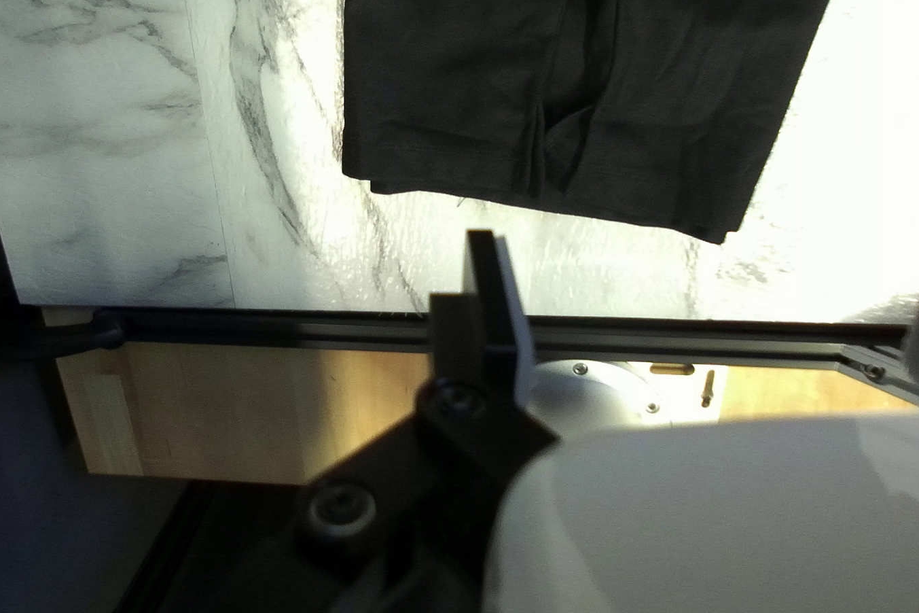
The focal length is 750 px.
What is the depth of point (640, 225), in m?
0.435
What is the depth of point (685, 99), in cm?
39.5
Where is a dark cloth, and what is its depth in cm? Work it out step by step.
Location: (583, 12)
Edges: (344, 58), (803, 60)
Apparent span = sqrt((803 - 344)**2 + (60 - 58)**2) = 459 px
Real span ~ 23.7 cm
Depth = focal length * real span / apparent span = 750 * 23.7 / 459 = 38.7 cm
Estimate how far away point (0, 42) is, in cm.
44.2
